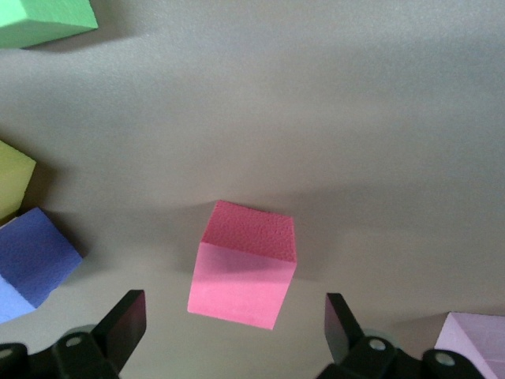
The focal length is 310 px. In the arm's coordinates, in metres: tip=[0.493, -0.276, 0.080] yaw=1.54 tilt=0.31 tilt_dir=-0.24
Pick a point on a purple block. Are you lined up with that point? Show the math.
Purple block: at (39, 258)
Where the gripper would land: (241, 274)
Error right in the picture ≈ -0.159 m
Error up in the picture ≈ -0.013 m (as if seen from straight overhead; perspective puts the point's pixel above the landing spot)
Picture right, in the arm's axes = (cos(yaw), sin(yaw)) = (cos(1.54), sin(1.54)) = (0.031, 1.000)
Picture up, in the arm's axes = (-sin(yaw), cos(yaw)) = (-1.000, 0.031)
Move = error right × picture right + error up × picture up = -0.159 × (0.031, 1.000) + (-0.013) × (-1.000, 0.031) = (0.008, -0.159) m
Target = tip + move = (0.493, -0.276) + (0.008, -0.159) = (0.501, -0.435) m
Distance to move = √(0.008² + (-0.159)²) = 0.159 m
Lined up (within 0.02 m)? 0.159 ≥ 0.02, so no
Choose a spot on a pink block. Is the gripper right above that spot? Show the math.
Pink block: at (246, 258)
Where the gripper would land: (241, 274)
Error right in the picture ≈ 0.004 m
Error up in the picture ≈ 0.011 m
Picture right, in the arm's axes = (cos(yaw), sin(yaw)) = (cos(1.54), sin(1.54)) = (0.031, 1.000)
Picture up, in the arm's axes = (-sin(yaw), cos(yaw)) = (-1.000, 0.031)
Move = error right × picture right + error up × picture up = 0.004 × (0.031, 1.000) + 0.011 × (-1.000, 0.031) = (-0.011, 0.004) m
Target = tip + move = (0.493, -0.276) + (-0.011, 0.004) = (0.482, -0.272) m
Distance to move = √((-0.011)² + 0.004²) = 0.012 m
Lined up (within 0.02 m)? 0.012 < 0.02, so yes
